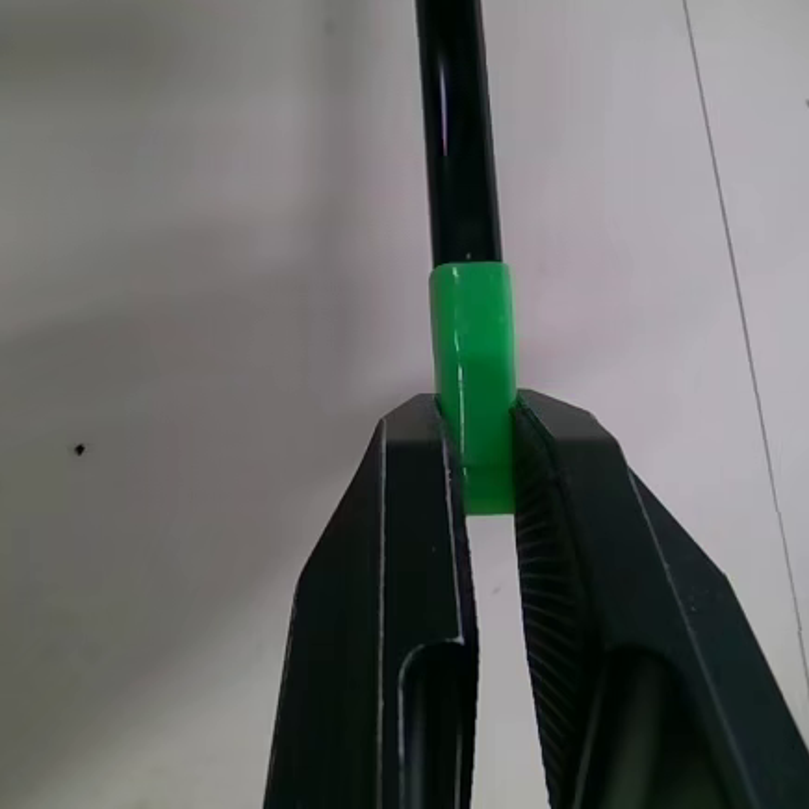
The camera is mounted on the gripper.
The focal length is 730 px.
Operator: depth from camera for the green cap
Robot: 96mm.
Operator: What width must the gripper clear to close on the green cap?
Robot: 10mm.
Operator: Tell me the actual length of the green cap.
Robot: 33mm.
